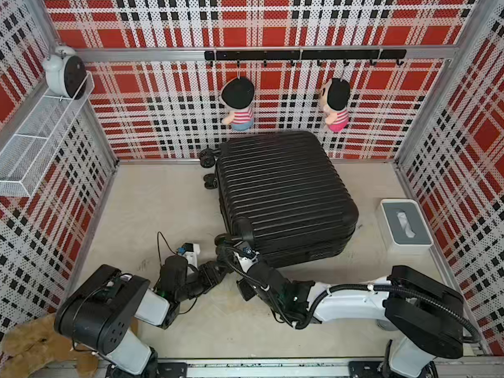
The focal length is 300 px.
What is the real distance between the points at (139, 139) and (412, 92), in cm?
101.6
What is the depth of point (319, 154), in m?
0.984
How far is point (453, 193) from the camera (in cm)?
97.9
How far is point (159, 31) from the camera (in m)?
0.882
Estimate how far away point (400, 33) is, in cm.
88.9
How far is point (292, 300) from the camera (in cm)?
64.4
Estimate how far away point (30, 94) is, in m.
0.803
